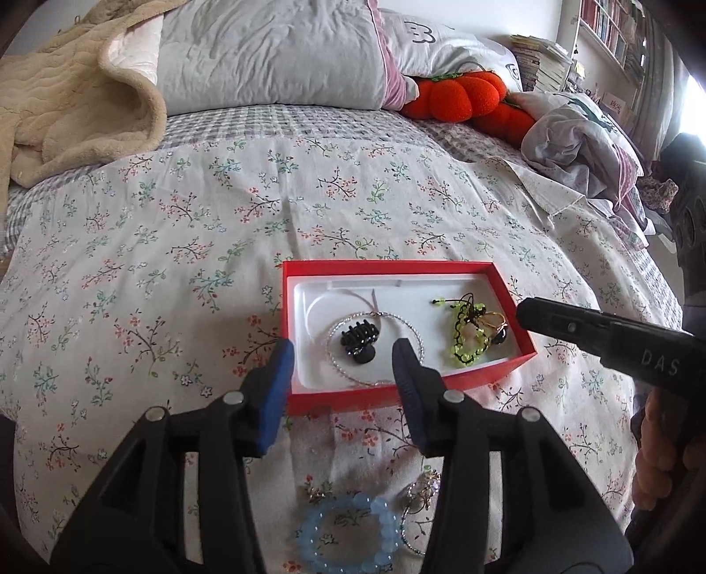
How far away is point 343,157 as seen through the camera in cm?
36.9

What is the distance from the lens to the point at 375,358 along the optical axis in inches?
6.53

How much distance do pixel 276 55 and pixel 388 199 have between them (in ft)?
1.441

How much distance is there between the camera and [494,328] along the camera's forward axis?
0.173 m

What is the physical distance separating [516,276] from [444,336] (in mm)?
181

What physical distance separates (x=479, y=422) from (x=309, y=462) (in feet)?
0.432

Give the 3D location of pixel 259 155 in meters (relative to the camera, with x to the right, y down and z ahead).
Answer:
(-0.116, -0.174, 0.344)

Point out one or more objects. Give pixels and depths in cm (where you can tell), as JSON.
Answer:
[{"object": "silver bead bracelet", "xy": [421, 349]}, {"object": "floral bedspread", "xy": [185, 247], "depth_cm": 26.7}]

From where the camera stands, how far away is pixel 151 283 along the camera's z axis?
0.221 meters

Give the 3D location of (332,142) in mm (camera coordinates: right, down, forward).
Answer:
(-13, -207, 379)

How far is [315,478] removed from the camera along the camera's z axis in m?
0.143

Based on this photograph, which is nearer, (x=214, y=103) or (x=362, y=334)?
(x=362, y=334)

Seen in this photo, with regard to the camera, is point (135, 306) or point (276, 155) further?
point (276, 155)

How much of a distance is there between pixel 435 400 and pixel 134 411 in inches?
7.99

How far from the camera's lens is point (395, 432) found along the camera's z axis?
0.164 metres

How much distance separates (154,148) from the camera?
311 millimetres

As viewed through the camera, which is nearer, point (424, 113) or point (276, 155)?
point (276, 155)

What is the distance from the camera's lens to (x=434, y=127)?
633mm
